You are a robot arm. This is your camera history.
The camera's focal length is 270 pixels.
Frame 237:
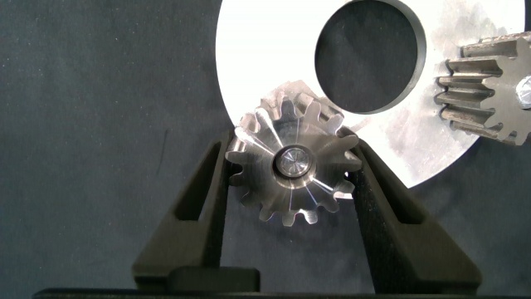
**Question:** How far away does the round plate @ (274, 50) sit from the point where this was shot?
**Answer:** 0.119 metres

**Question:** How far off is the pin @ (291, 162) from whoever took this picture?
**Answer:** 0.102 metres

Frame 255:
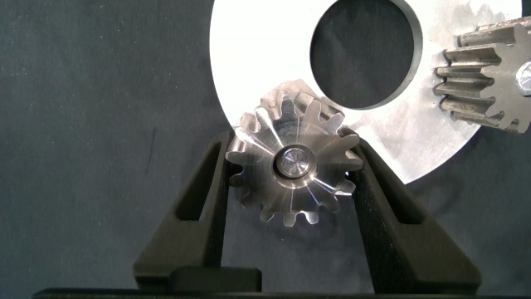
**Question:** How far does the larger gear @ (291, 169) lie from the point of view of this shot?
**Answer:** 0.102 metres

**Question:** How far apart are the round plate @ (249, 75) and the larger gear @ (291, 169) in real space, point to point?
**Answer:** 0.048 metres

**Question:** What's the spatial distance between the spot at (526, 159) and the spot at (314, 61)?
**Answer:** 0.130 metres

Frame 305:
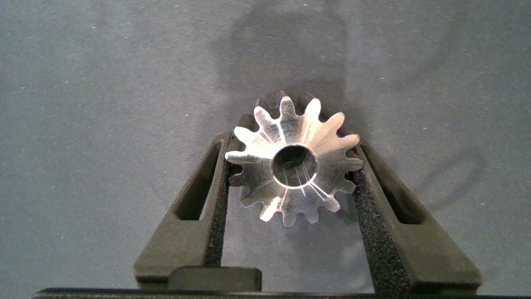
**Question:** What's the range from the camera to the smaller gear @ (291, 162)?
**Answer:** 0.115 metres

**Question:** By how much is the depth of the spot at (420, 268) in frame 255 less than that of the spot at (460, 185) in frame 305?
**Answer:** 0.077 metres

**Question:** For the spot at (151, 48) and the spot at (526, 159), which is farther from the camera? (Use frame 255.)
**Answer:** The spot at (526, 159)

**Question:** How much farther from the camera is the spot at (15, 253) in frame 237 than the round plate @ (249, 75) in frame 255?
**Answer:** 0.028 metres

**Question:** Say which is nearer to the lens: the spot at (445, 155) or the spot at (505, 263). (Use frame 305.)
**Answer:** The spot at (445, 155)

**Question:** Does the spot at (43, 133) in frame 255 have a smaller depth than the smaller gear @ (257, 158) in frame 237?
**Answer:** No

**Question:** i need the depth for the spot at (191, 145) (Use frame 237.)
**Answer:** 0.136 metres

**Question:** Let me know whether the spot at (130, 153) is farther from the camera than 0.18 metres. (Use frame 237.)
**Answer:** No

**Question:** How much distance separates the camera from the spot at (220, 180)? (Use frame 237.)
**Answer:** 0.091 metres

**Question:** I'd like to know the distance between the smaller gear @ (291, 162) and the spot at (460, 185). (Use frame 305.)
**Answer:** 0.097 metres

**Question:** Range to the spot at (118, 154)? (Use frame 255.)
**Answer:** 0.133 metres

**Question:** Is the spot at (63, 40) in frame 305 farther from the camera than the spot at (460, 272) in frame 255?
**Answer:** Yes

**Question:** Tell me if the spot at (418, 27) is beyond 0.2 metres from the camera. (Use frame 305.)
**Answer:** No

